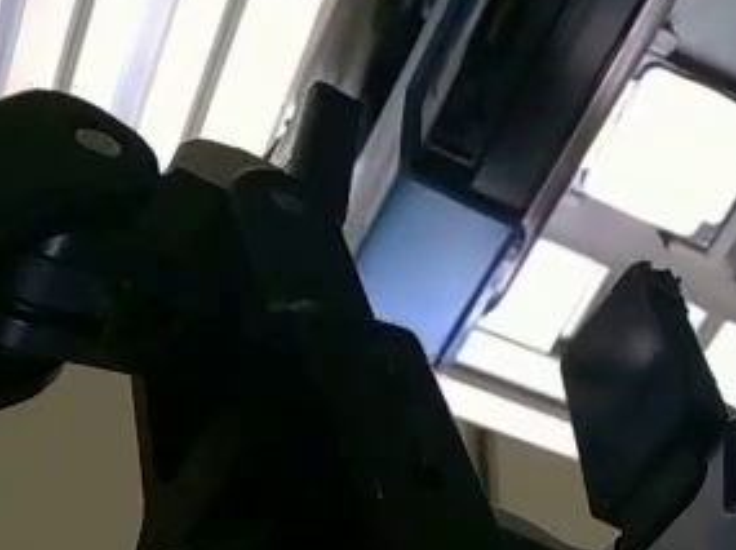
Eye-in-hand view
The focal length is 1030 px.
How far away from the viewer does point (x=140, y=40) sit, in cm? Reply in plain English. Point (x=140, y=40) lies at roughly 30.0 cm from the camera.
How far away from the viewer does point (x=613, y=143) sit, in cm? Reply in plain English. Point (x=613, y=143) lies at roughly 28.3 cm from the camera.
How far away from the viewer does point (x=502, y=63) sit, in cm? Reply in plain English. Point (x=502, y=63) lies at roughly 13.7 cm from the camera.
How far away from the viewer does point (x=52, y=58) sit, in cm? Reply in plain English. Point (x=52, y=58) lies at roughly 30.6 cm from the camera.
How far away from the viewer does point (x=646, y=27) sit, in cm? Reply in plain English. Point (x=646, y=27) lies at roughly 13.5 cm from the camera.
How far away from the viewer does point (x=548, y=349) sit, in cm? Reply in plain English. Point (x=548, y=349) lies at roughly 34.2 cm from the camera.
